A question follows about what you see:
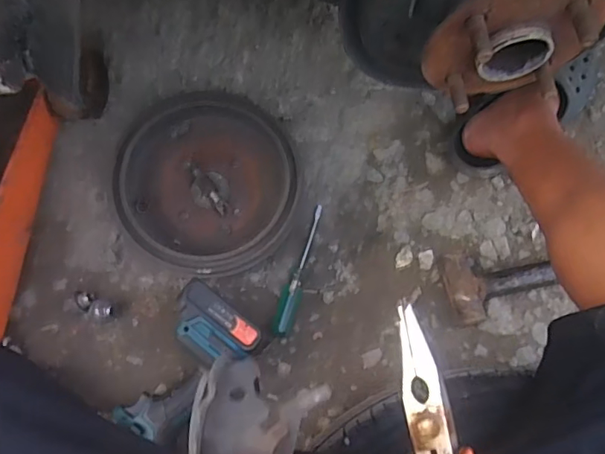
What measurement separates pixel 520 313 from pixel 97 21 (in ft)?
2.339

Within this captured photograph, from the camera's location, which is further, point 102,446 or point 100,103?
point 100,103

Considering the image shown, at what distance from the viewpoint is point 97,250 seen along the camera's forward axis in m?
0.669

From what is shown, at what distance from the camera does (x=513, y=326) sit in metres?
0.661

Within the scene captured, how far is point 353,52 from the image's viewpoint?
1.434ft

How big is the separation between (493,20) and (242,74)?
450 millimetres

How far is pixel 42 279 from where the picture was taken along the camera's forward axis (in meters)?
0.663

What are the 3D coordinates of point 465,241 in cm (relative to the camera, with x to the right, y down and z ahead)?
(22.0, 2.0, 69.4)

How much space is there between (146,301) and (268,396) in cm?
19.7

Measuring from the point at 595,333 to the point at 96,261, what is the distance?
56.1 cm

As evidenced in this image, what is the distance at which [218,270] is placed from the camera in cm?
62.3

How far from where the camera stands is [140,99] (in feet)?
2.382

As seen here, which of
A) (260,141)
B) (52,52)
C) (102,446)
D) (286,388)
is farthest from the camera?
(260,141)

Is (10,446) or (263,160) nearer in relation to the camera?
(10,446)

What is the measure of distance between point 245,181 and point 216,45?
0.214 meters

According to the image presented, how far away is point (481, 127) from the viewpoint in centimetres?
67.0

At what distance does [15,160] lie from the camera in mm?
595

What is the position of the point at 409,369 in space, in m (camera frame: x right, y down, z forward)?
(0.046, 0.062, 0.223)

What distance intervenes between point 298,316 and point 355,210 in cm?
16.3

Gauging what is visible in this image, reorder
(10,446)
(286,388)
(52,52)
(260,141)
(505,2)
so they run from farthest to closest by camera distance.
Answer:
(260,141) > (286,388) > (52,52) > (505,2) > (10,446)

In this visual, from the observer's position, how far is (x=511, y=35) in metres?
0.363

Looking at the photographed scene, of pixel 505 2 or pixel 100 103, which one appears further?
pixel 100 103

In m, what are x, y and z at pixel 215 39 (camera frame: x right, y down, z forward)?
(-0.127, -0.274, 0.750)
